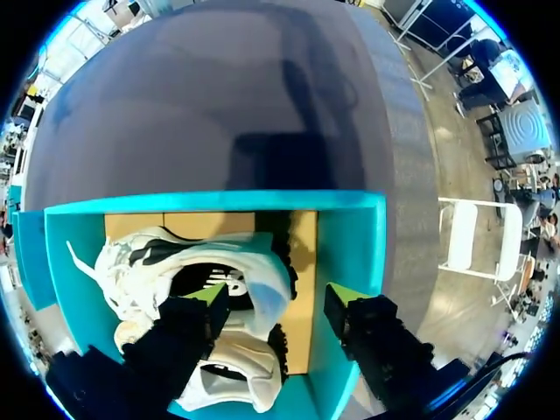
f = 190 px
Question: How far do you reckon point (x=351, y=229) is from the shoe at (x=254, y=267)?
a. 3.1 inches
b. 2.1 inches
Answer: a.

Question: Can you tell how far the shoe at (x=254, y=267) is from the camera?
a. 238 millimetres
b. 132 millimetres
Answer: b.

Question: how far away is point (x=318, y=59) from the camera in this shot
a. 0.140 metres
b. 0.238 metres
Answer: b.

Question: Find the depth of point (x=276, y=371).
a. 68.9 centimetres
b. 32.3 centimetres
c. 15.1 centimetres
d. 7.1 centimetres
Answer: c.

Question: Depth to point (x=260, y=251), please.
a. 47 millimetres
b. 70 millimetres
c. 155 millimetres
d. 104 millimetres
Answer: c.

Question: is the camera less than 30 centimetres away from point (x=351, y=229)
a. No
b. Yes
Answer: b.

